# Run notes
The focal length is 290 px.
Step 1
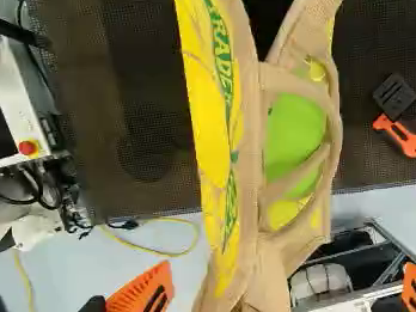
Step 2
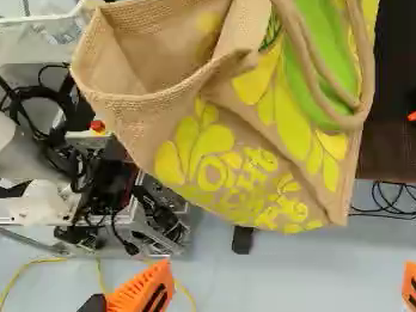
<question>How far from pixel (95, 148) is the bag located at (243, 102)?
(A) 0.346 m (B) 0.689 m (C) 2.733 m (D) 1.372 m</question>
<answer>(B)</answer>
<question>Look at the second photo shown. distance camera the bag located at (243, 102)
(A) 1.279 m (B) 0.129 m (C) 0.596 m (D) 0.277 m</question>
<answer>(D)</answer>
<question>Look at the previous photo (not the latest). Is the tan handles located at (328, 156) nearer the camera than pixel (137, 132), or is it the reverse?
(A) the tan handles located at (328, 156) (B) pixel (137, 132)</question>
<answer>(A)</answer>
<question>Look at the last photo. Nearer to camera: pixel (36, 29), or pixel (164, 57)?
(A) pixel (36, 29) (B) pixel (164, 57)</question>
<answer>(B)</answer>
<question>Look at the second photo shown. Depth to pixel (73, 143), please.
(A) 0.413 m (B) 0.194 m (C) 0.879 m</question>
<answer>(C)</answer>
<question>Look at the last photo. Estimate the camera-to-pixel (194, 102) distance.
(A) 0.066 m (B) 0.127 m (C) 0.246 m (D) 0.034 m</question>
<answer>(C)</answer>
